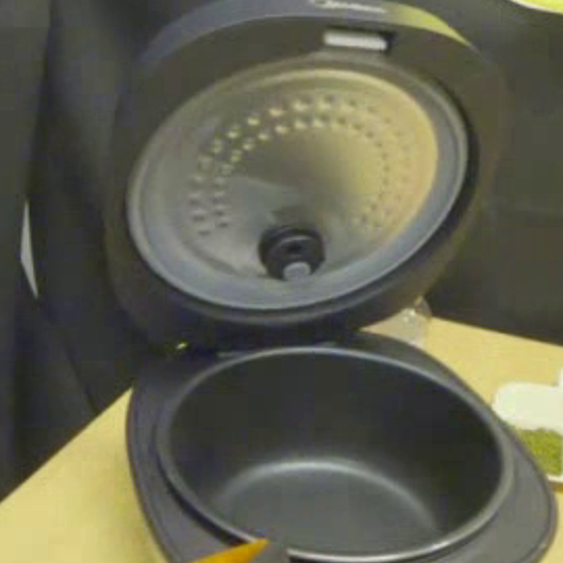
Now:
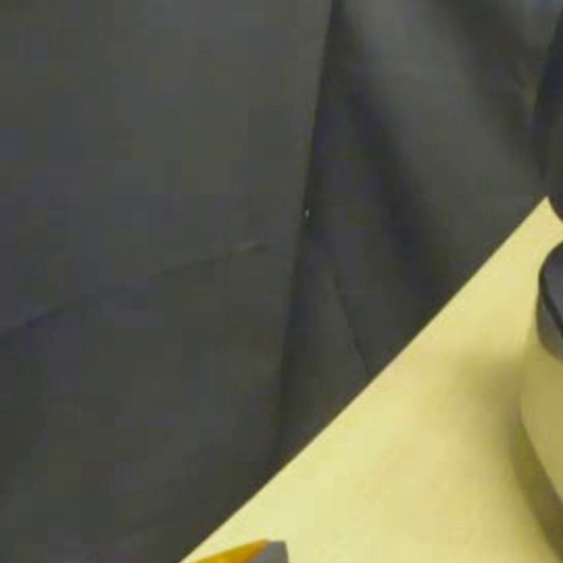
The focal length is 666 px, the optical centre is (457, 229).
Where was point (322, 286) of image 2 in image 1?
[50, 360]
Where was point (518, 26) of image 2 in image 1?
hidden
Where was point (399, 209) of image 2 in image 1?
[112, 285]
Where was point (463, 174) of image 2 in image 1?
hidden
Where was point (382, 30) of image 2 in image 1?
[90, 104]
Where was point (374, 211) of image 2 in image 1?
[90, 286]
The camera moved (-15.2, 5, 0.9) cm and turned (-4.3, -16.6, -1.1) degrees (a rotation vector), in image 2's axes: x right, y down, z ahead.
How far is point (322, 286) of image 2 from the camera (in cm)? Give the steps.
Same point in image 1: (50, 360)
Lens distortion: too large to triangulate
Estimated depth ≈ 108.7 cm
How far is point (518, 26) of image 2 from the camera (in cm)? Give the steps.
Same point in image 1: hidden, so can't triangulate
Estimated depth ≈ 85.5 cm
